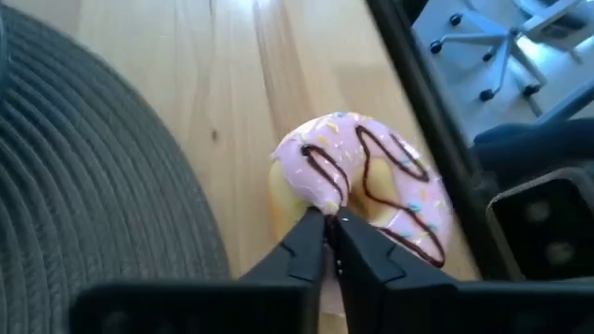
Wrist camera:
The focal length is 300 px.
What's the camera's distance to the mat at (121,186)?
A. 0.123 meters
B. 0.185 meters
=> A.
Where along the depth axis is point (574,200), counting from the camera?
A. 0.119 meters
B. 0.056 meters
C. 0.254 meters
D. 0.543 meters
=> A.
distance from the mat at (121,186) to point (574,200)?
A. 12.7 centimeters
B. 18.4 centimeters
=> B.
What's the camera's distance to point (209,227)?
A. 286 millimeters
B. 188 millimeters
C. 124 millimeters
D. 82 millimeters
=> C.
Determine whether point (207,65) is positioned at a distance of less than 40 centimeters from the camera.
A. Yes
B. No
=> A.
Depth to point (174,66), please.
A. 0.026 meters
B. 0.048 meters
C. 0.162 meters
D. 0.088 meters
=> C.
